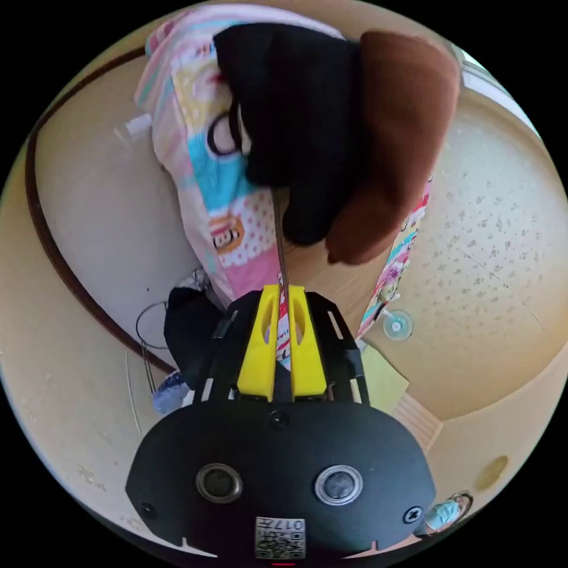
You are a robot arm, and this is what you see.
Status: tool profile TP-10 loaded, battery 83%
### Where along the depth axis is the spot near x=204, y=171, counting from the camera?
Approximately 19.1 centimetres.

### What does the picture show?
A fisheye view of a black gripper with yellow fingers in a room, facing black and brown fabric beside a colourful, cartoon-patterned cloth.

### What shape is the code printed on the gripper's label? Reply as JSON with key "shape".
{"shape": "square"}

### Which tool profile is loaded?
The loaded tool profile is TP-10.

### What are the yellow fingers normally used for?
Gripping and holding objects

